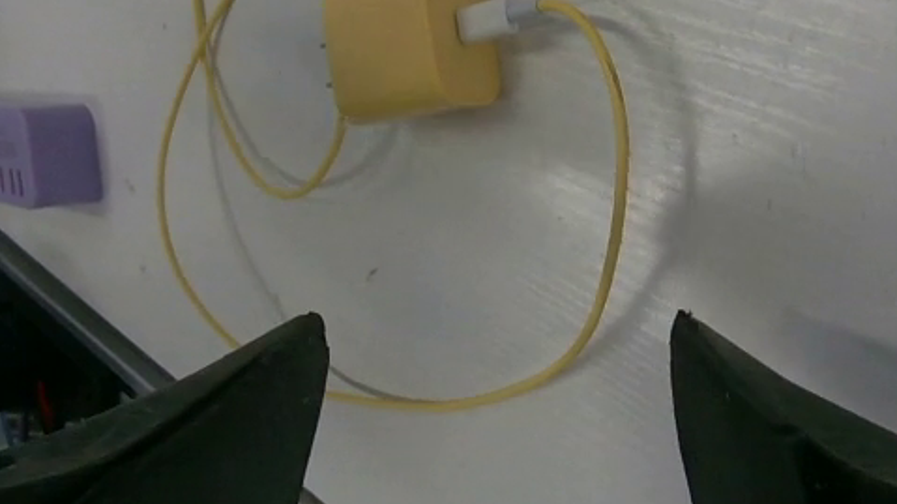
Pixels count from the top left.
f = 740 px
From the middle of the image, which direction, right or left, should a sideways sweep go so that it meets the purple power strip on its way to the border? left
If the hand sits mid-frame, which side of it, left or right, has less room to spare because of the purple power strip? left
If this were one lens of a stereo pair, which would show the smaller disparity between left and right images: the purple power strip or the yellow plug? the purple power strip
